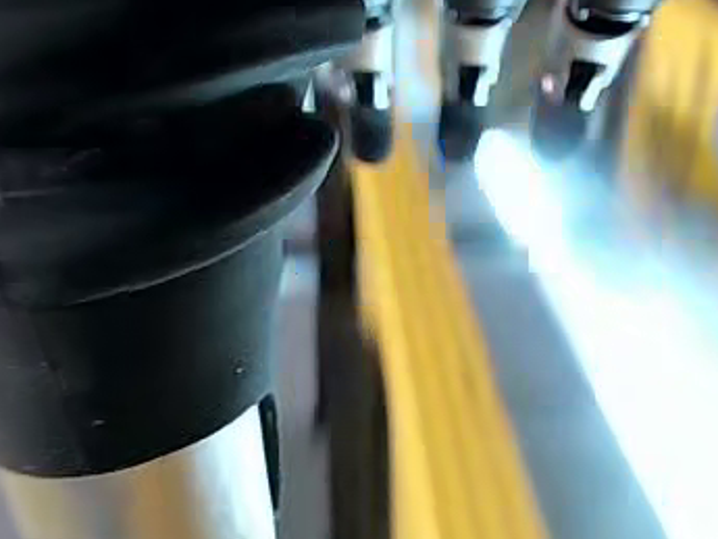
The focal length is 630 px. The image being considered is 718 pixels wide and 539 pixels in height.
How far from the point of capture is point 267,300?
0.245 feet

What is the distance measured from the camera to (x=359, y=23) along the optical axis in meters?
0.07

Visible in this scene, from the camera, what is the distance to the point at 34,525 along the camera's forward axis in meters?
0.07

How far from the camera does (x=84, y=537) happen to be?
0.07 metres

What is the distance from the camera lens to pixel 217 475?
75 millimetres

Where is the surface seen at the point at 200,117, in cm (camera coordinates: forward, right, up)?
(5.7, -1.4, 1.4)

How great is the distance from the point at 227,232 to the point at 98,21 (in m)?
0.02

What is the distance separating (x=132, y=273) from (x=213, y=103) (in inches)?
0.68

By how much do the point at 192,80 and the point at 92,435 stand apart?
39mm

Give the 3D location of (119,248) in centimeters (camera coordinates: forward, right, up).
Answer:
(5.5, -2.1, 0.2)

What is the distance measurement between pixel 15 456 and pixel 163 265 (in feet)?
0.10

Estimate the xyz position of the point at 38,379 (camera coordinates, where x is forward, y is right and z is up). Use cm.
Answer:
(6.2, -3.1, -1.1)

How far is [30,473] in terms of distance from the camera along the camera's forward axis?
0.226 feet

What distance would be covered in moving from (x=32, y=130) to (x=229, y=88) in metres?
0.02

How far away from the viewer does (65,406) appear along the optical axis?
0.06 meters

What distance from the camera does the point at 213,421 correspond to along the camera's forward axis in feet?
0.24

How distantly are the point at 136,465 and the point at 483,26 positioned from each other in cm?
12.3

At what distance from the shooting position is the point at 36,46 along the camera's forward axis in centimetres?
4.7
